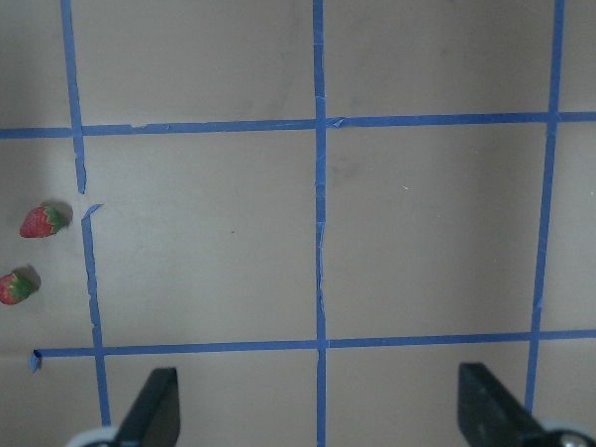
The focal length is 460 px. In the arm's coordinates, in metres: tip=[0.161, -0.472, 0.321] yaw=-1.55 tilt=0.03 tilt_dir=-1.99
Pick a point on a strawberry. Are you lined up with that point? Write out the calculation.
Strawberry: pixel (43, 223)
Spot straight below the gripper: (288, 230)
Gap right in the picture ≈ -0.241 m
Gap up in the picture ≈ 0.018 m
Picture right, in the arm's axes = (cos(yaw), sin(yaw)) = (cos(-1.55), sin(-1.55)) = (0.021, -1.000)
Picture up, in the arm's axes = (-sin(yaw), cos(yaw)) = (1.000, 0.021)
Move = gap right * picture right + gap up * picture up = -0.241 * (0.021, -1.000) + 0.018 * (1.000, 0.021) = (0.013, 0.241) m
Target = tip + move = (0.161, -0.472) + (0.013, 0.241) = (0.174, -0.231) m
Length of the move = sqrt(0.013^2 + 0.241^2) = 0.241 m
Lined up (within 0.02 m)? 0.241 >= 0.02, so no
